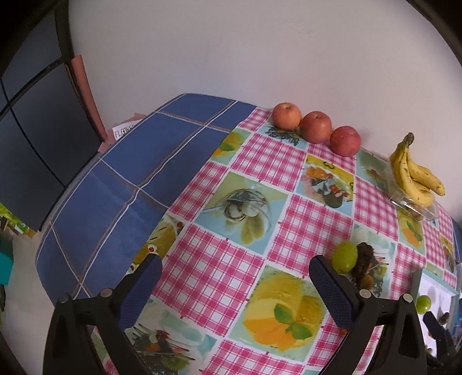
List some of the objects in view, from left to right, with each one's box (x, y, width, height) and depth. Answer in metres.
red apple: [271, 102, 31, 29]; 0.354 m
red apple: [300, 111, 32, 33]; 0.330 m
red apple: [330, 126, 32, 31]; 0.312 m
green fruit: [331, 241, 27, 33]; 0.200 m

